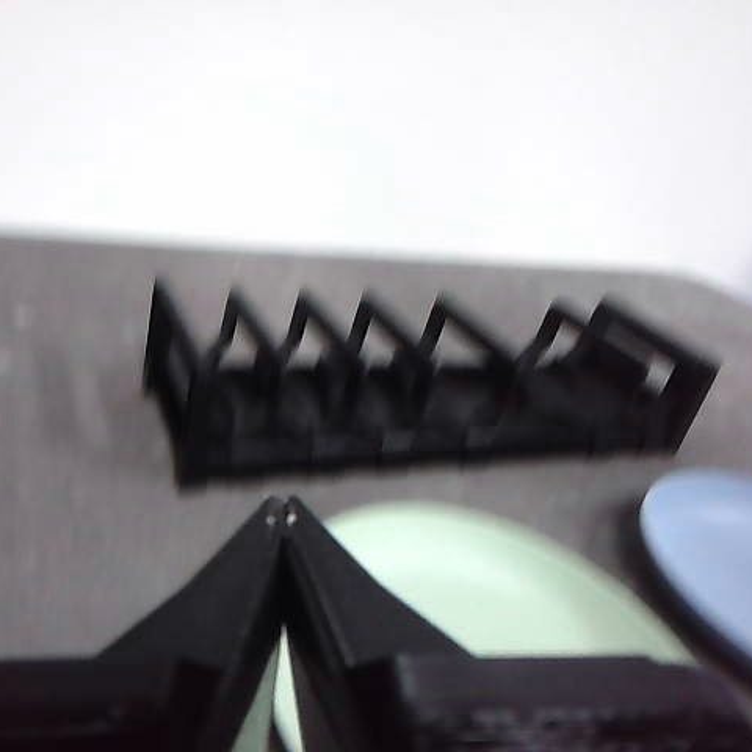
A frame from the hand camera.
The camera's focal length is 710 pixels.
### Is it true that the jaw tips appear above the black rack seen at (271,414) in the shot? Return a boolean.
false

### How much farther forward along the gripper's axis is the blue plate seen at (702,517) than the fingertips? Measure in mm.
297 mm

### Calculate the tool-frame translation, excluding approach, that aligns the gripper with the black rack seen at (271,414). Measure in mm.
left 6 mm, down 99 mm

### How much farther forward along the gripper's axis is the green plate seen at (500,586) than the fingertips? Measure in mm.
202 mm

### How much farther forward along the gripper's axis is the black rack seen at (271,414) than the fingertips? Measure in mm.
277 mm

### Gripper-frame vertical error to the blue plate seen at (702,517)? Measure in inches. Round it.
down 7 in

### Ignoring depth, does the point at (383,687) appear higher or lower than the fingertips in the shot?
lower

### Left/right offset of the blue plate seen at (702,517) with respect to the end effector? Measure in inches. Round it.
right 11 in

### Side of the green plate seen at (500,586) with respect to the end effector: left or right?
right

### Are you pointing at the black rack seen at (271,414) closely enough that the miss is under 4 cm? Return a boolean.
false

